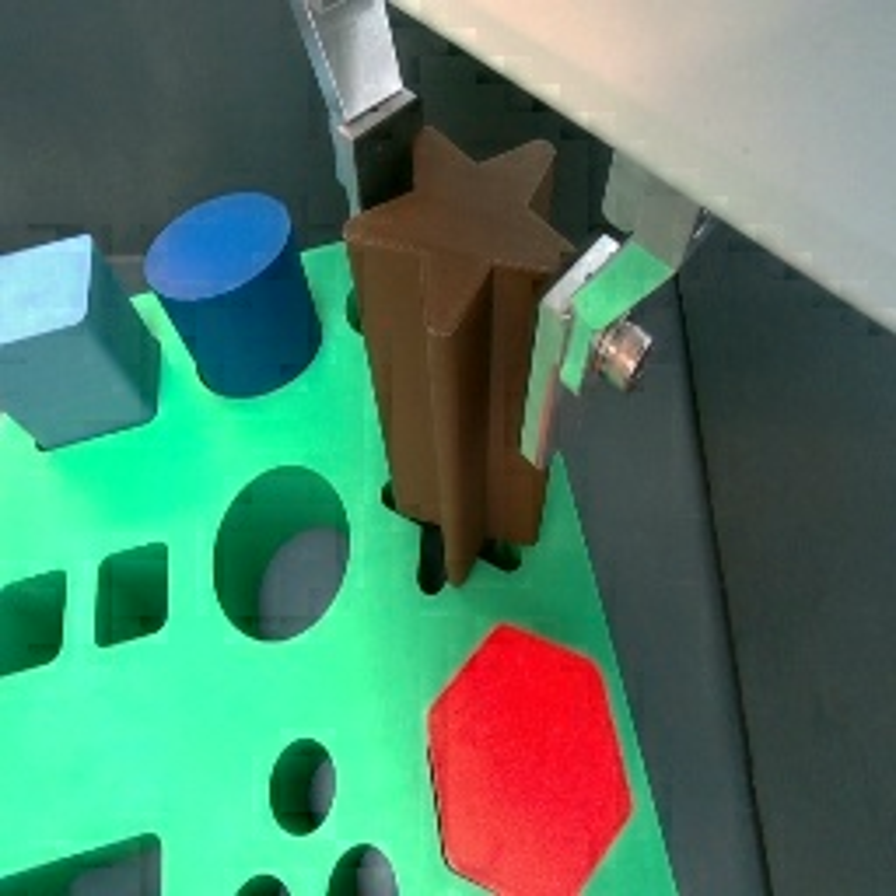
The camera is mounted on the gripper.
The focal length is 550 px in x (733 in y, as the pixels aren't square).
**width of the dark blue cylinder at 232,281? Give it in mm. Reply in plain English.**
The width across the dark blue cylinder at 232,281 works out to 48 mm.

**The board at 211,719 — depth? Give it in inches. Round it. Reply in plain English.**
The z-distance from the camera to the board at 211,719 is 7 in.

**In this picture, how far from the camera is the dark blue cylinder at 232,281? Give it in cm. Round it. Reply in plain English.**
Along the camera's viewing axis, the dark blue cylinder at 232,281 is 19 cm out.

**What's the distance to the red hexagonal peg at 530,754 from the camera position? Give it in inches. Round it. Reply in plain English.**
In camera coordinates, the red hexagonal peg at 530,754 has a depth of 5 in.

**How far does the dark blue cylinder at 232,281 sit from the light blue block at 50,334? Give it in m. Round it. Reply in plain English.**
The segment joining the light blue block at 50,334 and the dark blue cylinder at 232,281 has a length of 0.06 m.

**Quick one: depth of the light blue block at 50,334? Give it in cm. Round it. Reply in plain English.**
The light blue block at 50,334 appears at a camera distance of 19 cm.

